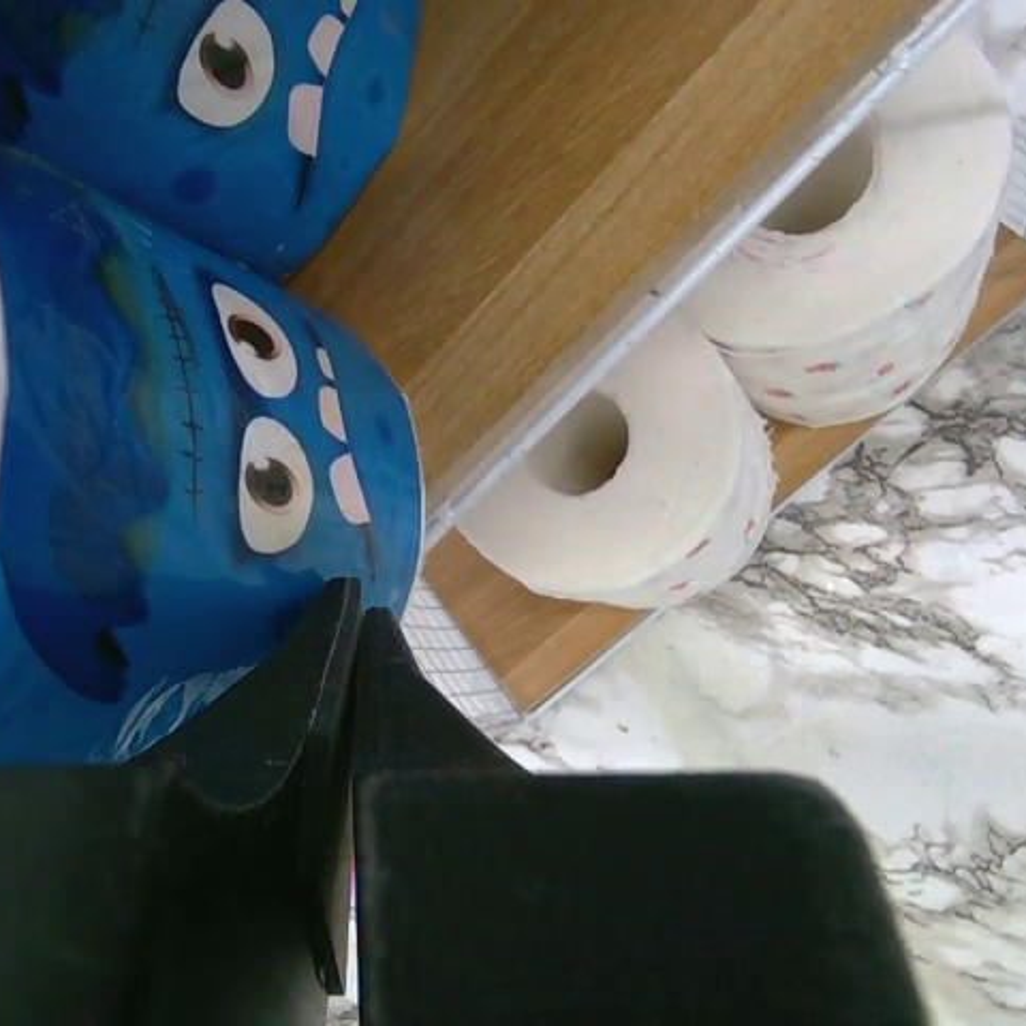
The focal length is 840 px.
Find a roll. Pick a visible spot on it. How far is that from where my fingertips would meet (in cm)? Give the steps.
Where the fingertips would meet: at (360, 628), depth ≈ 14.9 cm
Roll: at (635, 507), depth ≈ 27.9 cm
Forward = object depth − fingertip depth = 27.9 − 14.9 = 13.0 cm
Right of the fingertips ≈ 8.6 cm
Down from the fingertips ≈ -2.4 cm
Distance = √(forward² + right² + down²) = √(13.0² + 8.6² + (-2.4)²) = 15.8 cm
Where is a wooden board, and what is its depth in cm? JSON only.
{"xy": [535, 642], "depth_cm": 41.2}
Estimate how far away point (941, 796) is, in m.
0.335
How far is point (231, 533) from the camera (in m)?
0.124
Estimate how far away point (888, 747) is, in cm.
34.6
